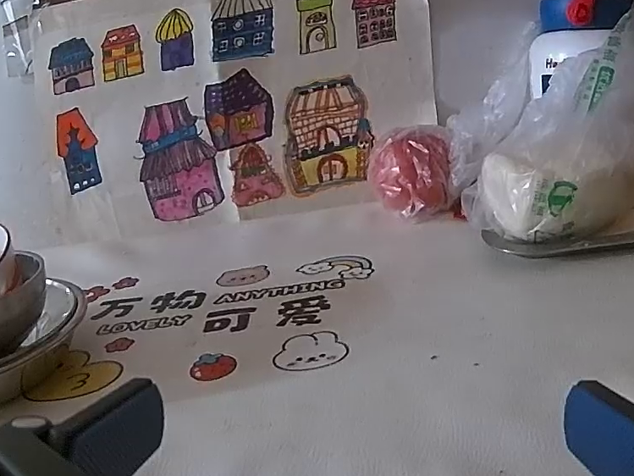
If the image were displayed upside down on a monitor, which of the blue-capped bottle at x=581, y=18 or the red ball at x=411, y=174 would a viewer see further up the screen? the red ball
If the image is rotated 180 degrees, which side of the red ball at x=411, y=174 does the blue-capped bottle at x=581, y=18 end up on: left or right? left
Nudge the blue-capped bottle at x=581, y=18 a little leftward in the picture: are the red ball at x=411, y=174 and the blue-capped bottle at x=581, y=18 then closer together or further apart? closer together
